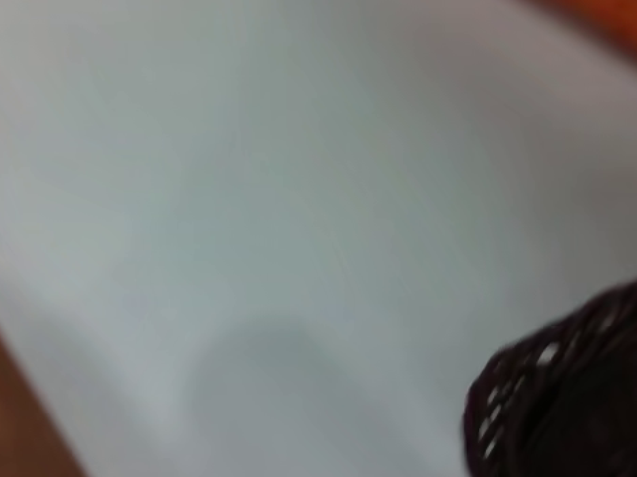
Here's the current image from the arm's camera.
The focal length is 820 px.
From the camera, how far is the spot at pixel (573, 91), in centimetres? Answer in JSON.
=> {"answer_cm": 39}
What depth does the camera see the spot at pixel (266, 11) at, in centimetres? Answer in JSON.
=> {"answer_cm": 45}
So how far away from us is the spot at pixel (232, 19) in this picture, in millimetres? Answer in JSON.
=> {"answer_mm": 447}
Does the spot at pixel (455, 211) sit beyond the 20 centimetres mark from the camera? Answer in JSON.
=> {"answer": true}
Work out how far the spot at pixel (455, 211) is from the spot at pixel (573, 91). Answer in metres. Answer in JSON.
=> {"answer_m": 0.08}
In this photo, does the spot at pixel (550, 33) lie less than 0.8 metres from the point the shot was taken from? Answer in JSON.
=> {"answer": true}
